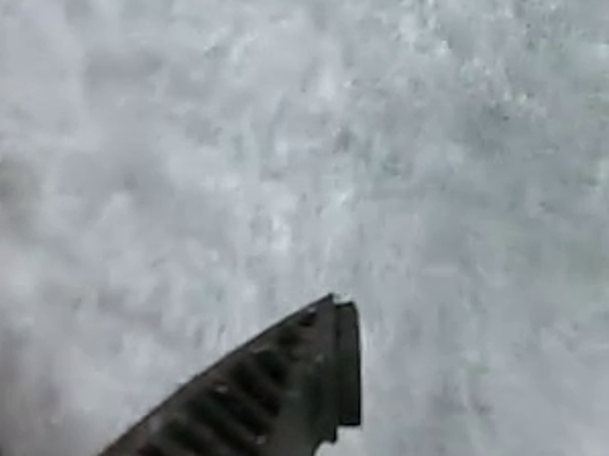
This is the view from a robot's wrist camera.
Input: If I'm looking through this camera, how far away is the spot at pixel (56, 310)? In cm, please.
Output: 14.9 cm.
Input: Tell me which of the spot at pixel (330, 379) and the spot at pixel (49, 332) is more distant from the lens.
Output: The spot at pixel (49, 332) is further away.
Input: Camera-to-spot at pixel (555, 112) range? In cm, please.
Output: 13.7 cm from the camera.
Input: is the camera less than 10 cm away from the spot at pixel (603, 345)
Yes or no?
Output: No.
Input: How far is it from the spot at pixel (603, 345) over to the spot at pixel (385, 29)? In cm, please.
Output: Approximately 6.2 cm.
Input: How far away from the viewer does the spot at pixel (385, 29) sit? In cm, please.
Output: Maybe 13.5 cm.
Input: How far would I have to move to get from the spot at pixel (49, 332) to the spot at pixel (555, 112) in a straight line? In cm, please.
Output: About 8.5 cm.
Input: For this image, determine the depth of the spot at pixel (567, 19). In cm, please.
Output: Roughly 13.3 cm.
